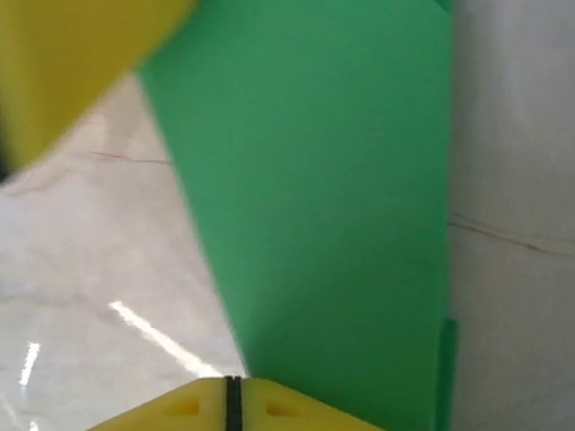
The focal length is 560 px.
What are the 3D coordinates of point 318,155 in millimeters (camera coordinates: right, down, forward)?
(4, -9, 83)

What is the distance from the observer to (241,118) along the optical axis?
3.42 inches

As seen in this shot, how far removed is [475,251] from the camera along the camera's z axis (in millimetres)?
79

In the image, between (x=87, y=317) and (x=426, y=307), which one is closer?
(x=426, y=307)

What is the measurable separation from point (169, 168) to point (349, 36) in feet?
0.136

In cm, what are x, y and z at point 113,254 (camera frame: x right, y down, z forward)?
(-3.6, 0.8, 11.5)

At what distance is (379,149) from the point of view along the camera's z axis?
0.079m

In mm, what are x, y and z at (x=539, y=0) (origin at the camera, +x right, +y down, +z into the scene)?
(29, -25, 67)

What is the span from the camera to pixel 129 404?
127 mm

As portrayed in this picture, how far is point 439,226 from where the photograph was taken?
7.9cm

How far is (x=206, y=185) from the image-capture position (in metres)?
0.095

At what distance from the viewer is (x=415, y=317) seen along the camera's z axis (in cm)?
8.4

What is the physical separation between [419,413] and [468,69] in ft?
0.166

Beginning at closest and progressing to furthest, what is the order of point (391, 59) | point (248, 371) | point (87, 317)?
point (391, 59)
point (248, 371)
point (87, 317)

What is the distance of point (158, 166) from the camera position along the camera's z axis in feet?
0.334

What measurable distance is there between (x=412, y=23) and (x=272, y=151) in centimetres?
2.7

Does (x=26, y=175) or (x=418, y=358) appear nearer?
(x=418, y=358)

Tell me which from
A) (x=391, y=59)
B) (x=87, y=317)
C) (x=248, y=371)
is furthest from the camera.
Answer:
(x=87, y=317)

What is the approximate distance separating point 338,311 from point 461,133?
0.032m

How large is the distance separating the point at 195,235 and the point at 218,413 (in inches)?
1.39

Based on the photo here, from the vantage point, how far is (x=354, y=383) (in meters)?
0.091

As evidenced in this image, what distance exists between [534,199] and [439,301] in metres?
0.019

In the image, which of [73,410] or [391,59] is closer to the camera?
[391,59]
